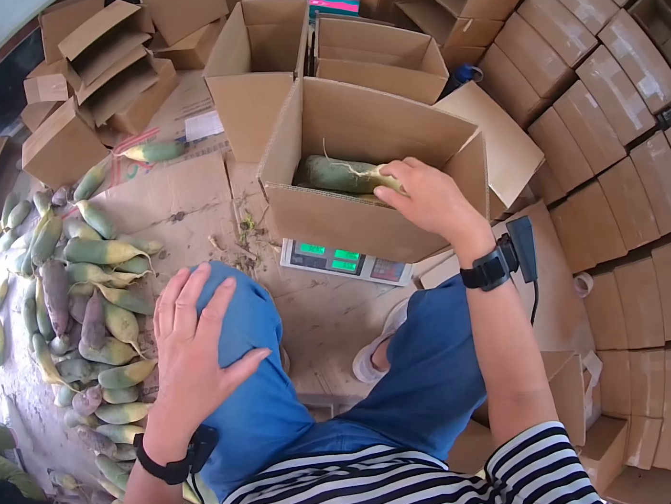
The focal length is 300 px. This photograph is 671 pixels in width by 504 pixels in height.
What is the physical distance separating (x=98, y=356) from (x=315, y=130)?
0.762 metres

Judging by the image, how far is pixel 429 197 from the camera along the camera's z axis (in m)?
0.311

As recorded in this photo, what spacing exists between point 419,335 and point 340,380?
1.306 feet

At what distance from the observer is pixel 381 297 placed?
77.2 cm

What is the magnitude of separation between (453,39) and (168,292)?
0.894 m

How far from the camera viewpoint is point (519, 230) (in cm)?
27.6

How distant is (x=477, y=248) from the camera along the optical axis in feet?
0.930

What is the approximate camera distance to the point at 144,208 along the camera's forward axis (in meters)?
0.696

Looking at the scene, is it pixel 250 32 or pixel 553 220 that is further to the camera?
pixel 553 220

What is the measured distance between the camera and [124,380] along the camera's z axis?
0.541 metres

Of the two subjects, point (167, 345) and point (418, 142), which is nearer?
point (167, 345)

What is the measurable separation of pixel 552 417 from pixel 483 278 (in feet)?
0.624

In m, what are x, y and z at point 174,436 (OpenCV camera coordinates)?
(-0.149, 0.174, 0.206)

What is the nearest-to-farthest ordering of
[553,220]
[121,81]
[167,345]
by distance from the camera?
[167,345] < [121,81] < [553,220]

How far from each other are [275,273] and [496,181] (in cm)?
61.4

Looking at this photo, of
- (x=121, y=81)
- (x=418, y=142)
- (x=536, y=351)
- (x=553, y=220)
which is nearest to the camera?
(x=536, y=351)

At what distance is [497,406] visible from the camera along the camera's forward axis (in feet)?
0.846

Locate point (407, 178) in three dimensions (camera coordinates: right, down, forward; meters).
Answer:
(0.084, -0.085, 0.329)

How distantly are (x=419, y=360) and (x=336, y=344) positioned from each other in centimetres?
37.2

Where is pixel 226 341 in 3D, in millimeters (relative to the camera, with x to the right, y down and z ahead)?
(-100, 83, 251)

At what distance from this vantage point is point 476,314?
29.0cm

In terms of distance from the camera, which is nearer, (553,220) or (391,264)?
(391,264)

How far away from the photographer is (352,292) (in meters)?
0.753
